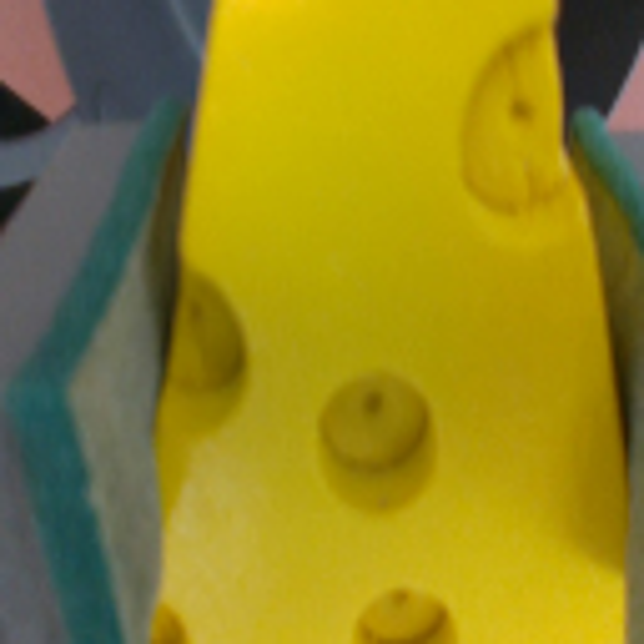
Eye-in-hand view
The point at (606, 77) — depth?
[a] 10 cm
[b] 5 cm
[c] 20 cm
c
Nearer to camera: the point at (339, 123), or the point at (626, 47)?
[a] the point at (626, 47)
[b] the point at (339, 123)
b
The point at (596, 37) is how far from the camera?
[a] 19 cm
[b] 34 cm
a
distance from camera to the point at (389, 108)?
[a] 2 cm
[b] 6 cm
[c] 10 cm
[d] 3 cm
b
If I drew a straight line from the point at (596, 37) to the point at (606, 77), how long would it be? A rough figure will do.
1 cm
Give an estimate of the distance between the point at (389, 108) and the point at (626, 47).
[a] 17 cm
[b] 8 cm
a
